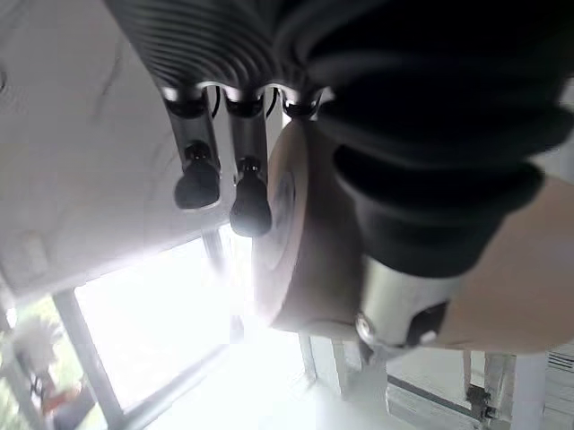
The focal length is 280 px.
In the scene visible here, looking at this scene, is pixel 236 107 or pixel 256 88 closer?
pixel 256 88

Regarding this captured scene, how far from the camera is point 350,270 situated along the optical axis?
9.3 centimetres

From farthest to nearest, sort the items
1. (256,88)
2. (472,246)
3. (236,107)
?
(236,107)
(256,88)
(472,246)

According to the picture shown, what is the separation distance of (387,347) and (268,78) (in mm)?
89

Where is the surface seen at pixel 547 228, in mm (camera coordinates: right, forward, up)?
(92, 101, 0)

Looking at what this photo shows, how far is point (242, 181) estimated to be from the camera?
117 mm

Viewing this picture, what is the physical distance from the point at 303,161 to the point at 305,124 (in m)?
0.016

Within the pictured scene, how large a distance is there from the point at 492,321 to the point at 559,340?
0.041m

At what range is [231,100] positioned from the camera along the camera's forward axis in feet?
0.345

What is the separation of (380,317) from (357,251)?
0.070 feet

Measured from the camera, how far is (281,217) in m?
0.111

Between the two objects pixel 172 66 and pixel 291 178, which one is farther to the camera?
pixel 291 178

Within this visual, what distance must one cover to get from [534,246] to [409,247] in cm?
7.2

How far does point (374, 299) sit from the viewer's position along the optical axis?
0.263 ft

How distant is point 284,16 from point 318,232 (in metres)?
0.057

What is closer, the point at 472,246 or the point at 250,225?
the point at 472,246

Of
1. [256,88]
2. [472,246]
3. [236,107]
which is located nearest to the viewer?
[472,246]

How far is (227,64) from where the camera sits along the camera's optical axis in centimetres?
7.4

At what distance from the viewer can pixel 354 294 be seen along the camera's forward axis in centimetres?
9.6

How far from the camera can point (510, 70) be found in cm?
4.2

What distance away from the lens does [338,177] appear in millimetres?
73

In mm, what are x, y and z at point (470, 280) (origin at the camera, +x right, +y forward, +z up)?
(66, 104, -19)

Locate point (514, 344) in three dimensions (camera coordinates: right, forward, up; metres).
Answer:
(0.095, 0.119, -0.049)
